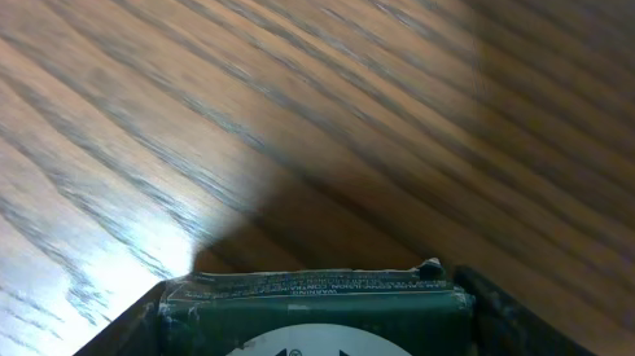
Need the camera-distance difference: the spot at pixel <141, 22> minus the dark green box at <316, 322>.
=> approximately 2.2 centimeters
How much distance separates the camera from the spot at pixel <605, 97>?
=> approximately 10.2 centimeters
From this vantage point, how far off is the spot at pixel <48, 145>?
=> approximately 10.1 centimeters
